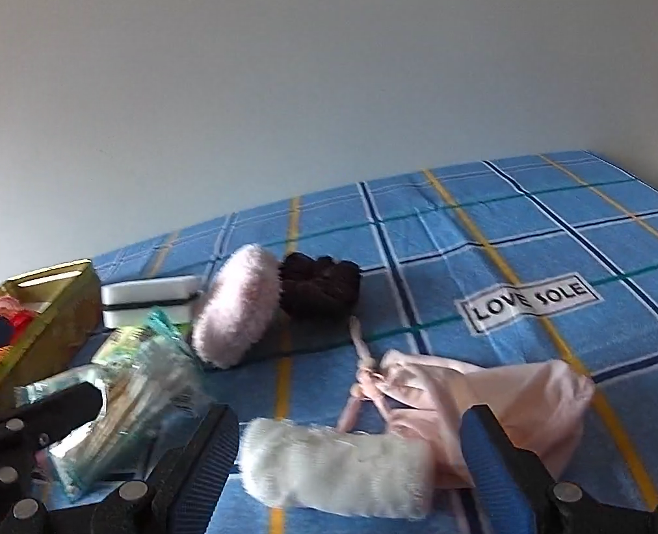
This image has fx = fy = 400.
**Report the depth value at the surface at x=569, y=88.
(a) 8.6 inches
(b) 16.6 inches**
(b) 16.6 inches

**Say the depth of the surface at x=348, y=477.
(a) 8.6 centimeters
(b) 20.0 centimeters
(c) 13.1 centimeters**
(c) 13.1 centimeters

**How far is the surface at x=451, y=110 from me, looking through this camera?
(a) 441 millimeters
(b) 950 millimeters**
(a) 441 millimeters

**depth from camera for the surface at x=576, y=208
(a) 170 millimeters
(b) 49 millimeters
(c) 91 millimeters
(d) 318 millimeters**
(d) 318 millimeters

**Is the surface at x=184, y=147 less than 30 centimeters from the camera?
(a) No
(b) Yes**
(a) No

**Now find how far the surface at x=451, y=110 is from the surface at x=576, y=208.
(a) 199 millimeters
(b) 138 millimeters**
(a) 199 millimeters

